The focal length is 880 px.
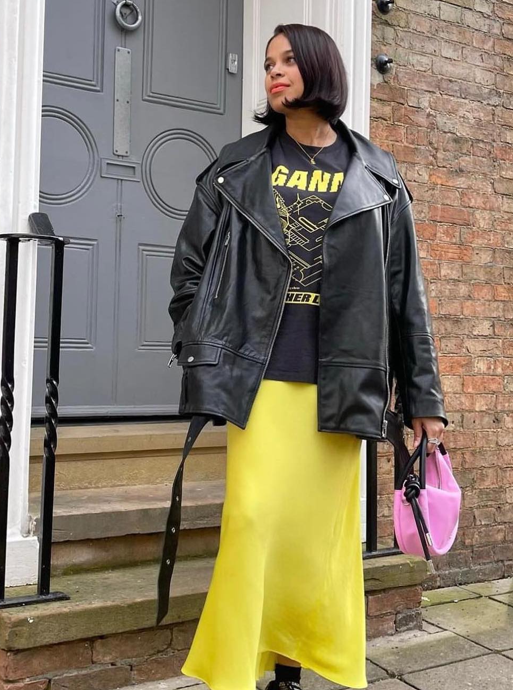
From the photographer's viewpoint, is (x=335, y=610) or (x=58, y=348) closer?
(x=335, y=610)

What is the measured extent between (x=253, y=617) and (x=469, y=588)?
2347mm

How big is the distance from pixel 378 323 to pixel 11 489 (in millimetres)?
1417

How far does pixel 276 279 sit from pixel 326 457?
49 centimetres

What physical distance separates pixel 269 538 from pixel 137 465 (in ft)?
5.12

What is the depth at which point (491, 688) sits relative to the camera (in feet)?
9.88

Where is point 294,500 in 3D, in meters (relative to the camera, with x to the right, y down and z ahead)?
(0.10, 0.41, 2.28)

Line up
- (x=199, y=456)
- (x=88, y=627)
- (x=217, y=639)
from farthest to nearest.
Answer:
(x=199, y=456) > (x=88, y=627) > (x=217, y=639)

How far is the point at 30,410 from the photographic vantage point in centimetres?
330

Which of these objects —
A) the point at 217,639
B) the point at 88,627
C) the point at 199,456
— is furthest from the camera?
the point at 199,456

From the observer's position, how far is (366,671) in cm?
309

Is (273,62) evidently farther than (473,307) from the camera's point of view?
No

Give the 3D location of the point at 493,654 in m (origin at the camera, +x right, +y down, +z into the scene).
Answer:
(0.91, 1.19, 3.34)

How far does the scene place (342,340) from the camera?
7.58 feet

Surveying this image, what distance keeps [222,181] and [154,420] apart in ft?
6.16

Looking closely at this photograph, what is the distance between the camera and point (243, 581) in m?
2.24

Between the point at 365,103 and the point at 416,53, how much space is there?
0.58 metres

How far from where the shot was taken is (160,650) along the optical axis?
2.98 m

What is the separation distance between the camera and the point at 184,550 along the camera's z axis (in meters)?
3.48

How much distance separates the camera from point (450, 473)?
2454mm

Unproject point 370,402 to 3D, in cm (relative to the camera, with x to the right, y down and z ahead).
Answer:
(30, 15, 229)

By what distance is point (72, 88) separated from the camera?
3.85 meters

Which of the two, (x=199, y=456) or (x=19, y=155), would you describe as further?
(x=199, y=456)
